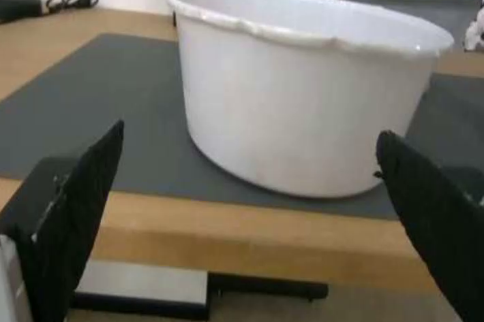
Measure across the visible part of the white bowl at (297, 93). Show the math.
Real size ≈ 17.1 cm
Edges: (182, 72), (412, 114)
Apparent size = √((412 - 182)² + (114 - 72)²) = 234 px
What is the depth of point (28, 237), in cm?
7.5
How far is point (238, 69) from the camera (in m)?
0.213
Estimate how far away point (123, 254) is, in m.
0.220
